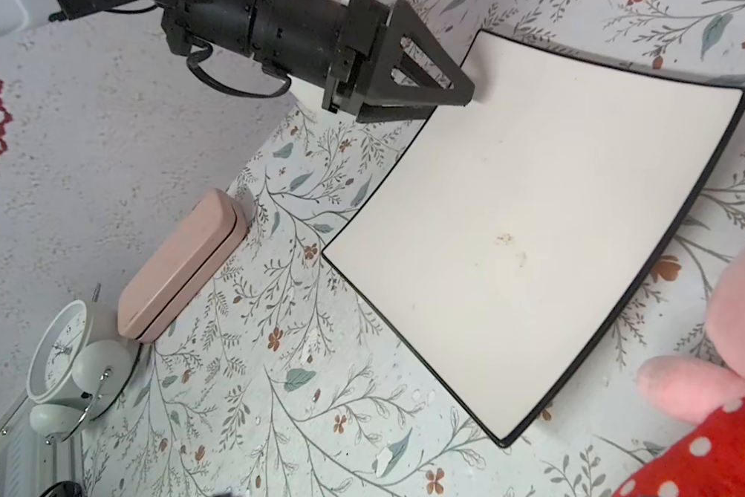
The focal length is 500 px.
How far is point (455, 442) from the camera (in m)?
0.294
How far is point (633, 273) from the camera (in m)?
0.262
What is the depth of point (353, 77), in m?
0.340
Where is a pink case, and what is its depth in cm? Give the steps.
Location: (211, 232)
Endpoints: (122, 335), (236, 203)
Size in pixels = sqrt((236 - 122)^2 + (335 - 203)^2) = 174 px
Physical size: about 17.0 cm
Depth = focal length * physical size / size in pixels = 500 * 17.0 / 174 = 48.9 cm
